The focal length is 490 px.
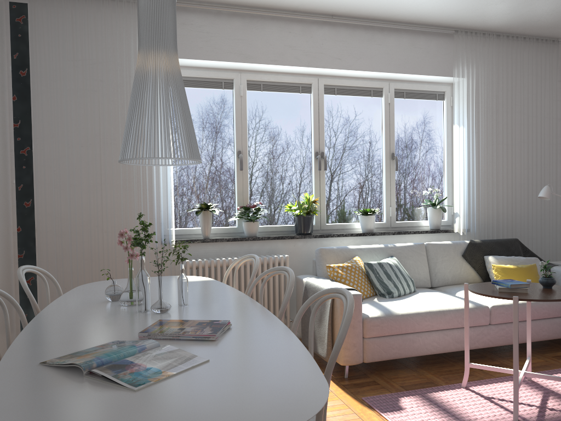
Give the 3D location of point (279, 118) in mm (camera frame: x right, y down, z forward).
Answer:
(-8, -950, 4578)

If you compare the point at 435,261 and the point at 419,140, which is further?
the point at 419,140

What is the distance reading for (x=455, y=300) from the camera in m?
3.72

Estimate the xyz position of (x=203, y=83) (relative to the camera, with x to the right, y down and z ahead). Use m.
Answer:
(-0.69, -1.21, 4.35)

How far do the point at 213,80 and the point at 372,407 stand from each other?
3014mm

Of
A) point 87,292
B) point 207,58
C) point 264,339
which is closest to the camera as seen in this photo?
point 264,339

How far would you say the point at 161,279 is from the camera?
201 centimetres

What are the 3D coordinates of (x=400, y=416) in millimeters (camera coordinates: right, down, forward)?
(672, 1111, 2728)

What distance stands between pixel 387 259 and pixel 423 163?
1.42m

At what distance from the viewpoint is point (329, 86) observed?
4698 mm

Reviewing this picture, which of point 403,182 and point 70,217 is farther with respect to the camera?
point 403,182

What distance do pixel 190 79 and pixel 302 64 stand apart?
1.01 meters

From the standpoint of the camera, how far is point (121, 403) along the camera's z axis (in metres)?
1.10

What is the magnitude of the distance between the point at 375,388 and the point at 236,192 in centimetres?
211

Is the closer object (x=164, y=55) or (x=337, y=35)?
(x=164, y=55)

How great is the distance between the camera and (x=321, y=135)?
4.66 m

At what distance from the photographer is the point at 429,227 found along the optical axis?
194 inches

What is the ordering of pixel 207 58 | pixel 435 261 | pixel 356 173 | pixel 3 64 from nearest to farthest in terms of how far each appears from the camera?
pixel 3 64 → pixel 207 58 → pixel 435 261 → pixel 356 173

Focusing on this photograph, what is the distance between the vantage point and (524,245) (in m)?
4.71

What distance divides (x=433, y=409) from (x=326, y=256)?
1.59 meters

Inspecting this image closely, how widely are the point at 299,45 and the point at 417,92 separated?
1.41 metres

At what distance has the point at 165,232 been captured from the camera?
3962mm

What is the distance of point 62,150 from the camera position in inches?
147
